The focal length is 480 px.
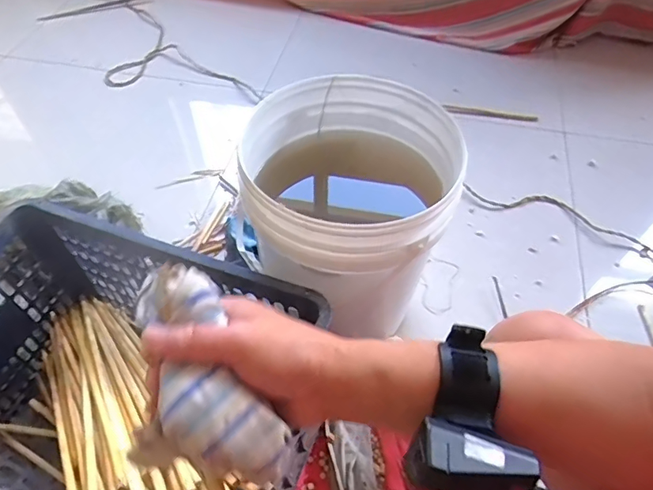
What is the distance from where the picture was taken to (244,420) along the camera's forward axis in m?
0.268

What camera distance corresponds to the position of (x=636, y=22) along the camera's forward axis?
1428 mm

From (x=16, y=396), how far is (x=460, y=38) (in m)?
1.475

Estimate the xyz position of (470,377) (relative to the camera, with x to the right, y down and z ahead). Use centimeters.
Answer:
(8.5, 7.8, 28.1)

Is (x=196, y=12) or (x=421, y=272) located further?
(x=196, y=12)

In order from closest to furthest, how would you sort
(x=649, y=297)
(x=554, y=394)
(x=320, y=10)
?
(x=554, y=394), (x=649, y=297), (x=320, y=10)

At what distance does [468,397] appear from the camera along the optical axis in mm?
281

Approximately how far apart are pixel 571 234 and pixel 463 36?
2.593 feet

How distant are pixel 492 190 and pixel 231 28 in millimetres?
1131

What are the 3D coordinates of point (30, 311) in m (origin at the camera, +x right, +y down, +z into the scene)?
(-0.472, 0.106, 0.760)

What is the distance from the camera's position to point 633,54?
1.537m

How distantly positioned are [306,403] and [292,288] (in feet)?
1.002

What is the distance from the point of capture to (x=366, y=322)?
0.839 metres

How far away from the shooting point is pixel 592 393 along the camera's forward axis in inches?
10.86

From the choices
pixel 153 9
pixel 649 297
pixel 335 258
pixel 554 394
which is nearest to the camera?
pixel 554 394

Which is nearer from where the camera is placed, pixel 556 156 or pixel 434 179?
pixel 434 179

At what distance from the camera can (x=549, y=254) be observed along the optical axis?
3.348 feet

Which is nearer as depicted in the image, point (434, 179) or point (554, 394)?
point (554, 394)

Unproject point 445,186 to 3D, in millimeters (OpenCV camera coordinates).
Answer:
(175, -86, 704)

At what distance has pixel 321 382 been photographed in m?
0.281

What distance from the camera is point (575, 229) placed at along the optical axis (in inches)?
41.11

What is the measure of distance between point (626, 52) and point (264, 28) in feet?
4.005

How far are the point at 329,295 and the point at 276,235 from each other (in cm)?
26.7
